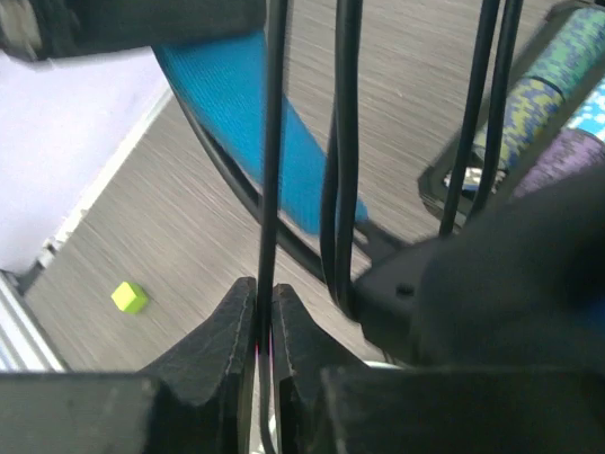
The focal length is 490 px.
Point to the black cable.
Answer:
[274,127]

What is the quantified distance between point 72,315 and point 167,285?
0.148m

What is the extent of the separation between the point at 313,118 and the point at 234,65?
1.309 ft

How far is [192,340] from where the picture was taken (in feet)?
0.311

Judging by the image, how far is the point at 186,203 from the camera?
58.0 centimetres

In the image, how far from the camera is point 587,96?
15.37 inches

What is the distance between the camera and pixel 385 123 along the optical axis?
0.512 m

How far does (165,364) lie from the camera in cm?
8.2

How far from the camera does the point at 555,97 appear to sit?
0.391 meters

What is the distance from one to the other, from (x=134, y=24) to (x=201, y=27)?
0.022m

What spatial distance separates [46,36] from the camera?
11.1 cm

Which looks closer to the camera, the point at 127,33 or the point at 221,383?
the point at 221,383

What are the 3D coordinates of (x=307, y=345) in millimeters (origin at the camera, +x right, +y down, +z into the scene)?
(1, 23, 93)

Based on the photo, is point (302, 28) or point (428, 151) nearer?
point (428, 151)

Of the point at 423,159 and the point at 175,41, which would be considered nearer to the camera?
the point at 175,41

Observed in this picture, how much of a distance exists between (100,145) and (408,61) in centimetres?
45.6

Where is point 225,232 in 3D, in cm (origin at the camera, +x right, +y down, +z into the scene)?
(-8.7, 0.6, 54.5)

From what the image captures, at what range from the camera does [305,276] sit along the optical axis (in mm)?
491
